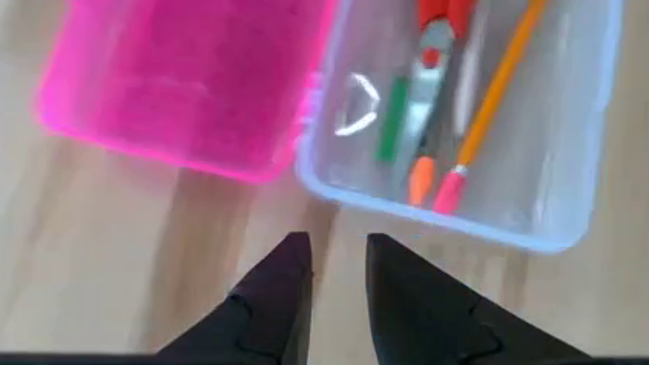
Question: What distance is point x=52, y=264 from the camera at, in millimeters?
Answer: Roughly 255 mm from the viewpoint.

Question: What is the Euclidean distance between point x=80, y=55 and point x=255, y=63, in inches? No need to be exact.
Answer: The distance is about 4 in.

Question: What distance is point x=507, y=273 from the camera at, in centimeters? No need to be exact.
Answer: Point x=507, y=273 sits about 25 cm away.

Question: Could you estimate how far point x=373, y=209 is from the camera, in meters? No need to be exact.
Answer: Close to 0.26 m.

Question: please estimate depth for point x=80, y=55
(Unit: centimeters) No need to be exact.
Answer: About 27 cm from the camera.

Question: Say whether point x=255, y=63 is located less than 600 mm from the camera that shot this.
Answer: Yes

